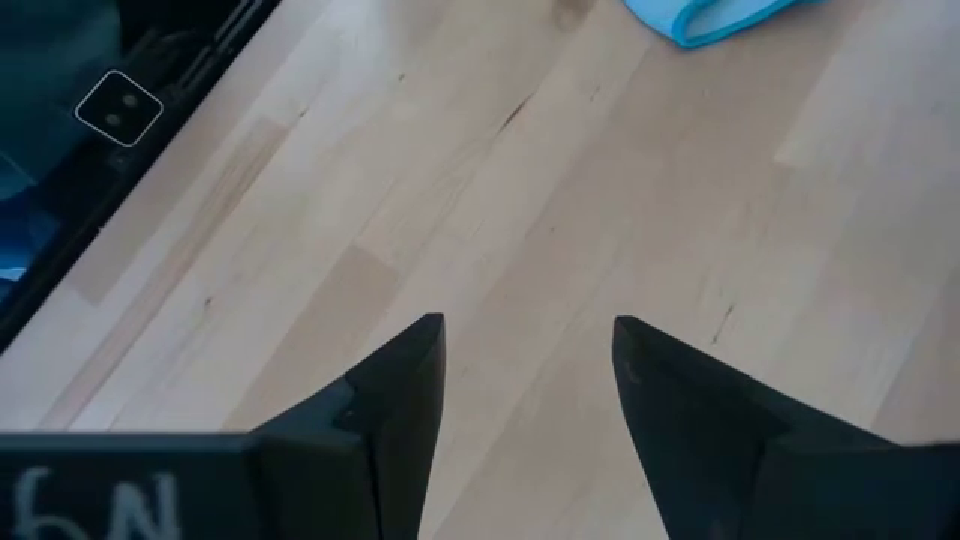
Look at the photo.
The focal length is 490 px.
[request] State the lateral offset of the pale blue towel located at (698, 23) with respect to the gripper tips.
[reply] Around 4.7in to the right.
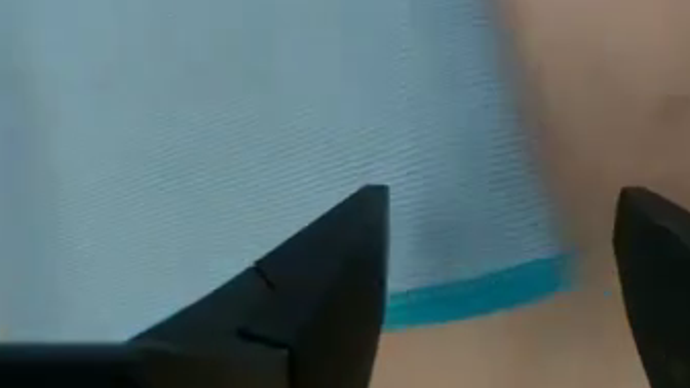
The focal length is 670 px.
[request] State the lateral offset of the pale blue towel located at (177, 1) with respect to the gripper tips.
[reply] Around 2.9in to the left.
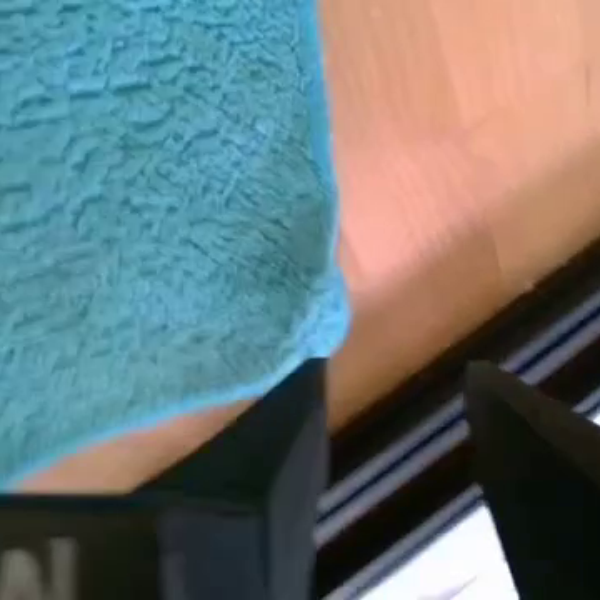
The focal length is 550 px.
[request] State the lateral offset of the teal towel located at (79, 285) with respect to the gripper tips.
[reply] Around 2.9in to the left.
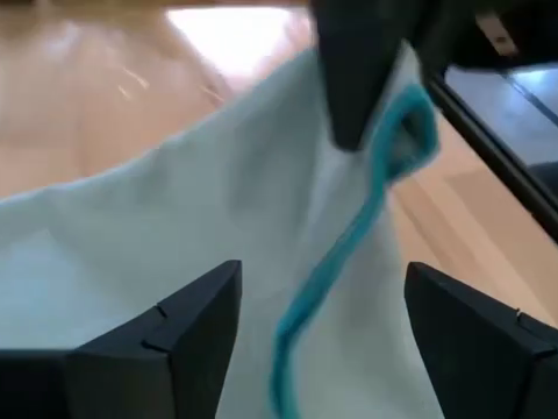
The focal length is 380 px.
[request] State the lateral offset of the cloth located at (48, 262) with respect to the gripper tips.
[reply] Around 5.3in to the left.
